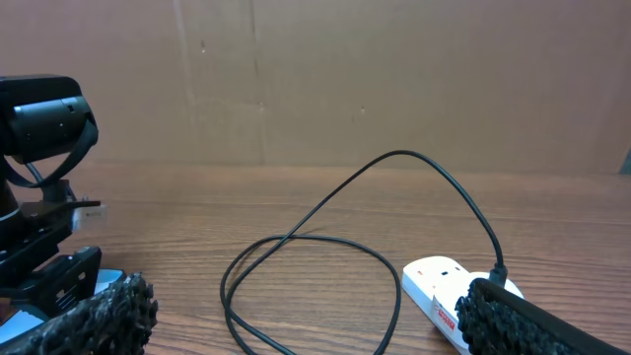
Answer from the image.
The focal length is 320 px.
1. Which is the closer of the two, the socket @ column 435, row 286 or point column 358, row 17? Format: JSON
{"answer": "socket @ column 435, row 286"}
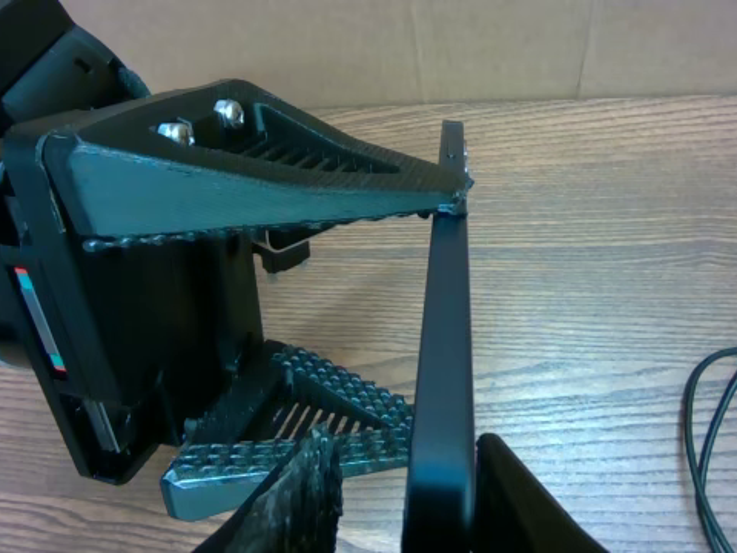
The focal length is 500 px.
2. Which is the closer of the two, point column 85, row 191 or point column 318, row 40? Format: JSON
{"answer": "point column 85, row 191"}
